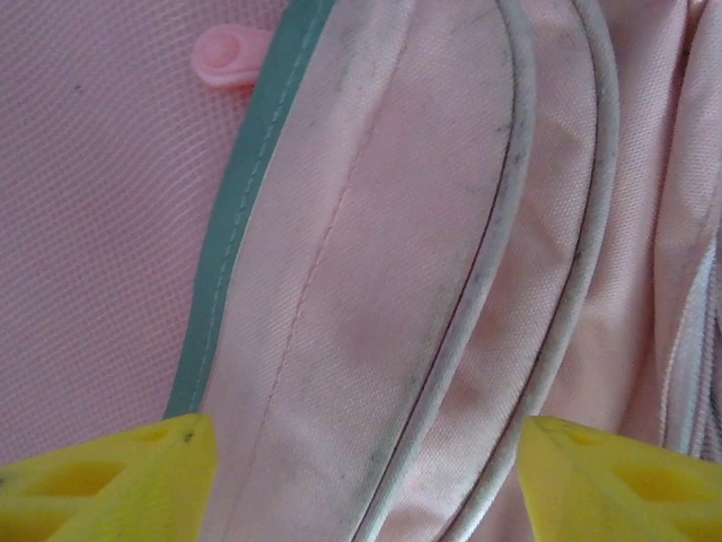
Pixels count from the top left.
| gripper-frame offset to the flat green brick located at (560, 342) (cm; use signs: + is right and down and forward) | Not in the image |
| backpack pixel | (372, 226) |
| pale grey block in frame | N |
